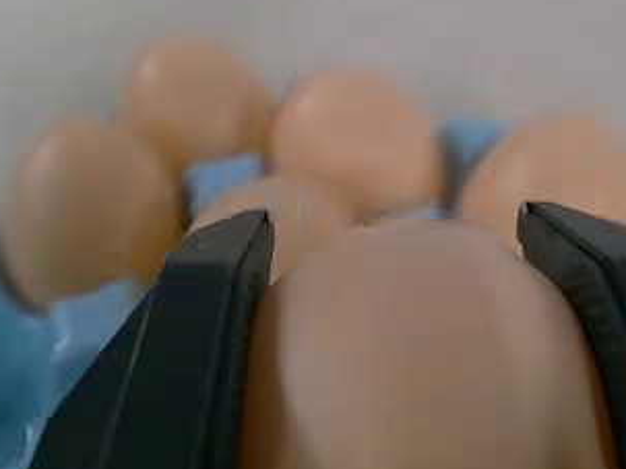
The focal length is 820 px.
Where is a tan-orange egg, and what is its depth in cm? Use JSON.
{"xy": [89, 217], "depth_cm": 18.7}
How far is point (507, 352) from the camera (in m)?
0.07
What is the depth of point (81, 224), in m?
0.19
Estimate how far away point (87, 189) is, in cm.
18.9
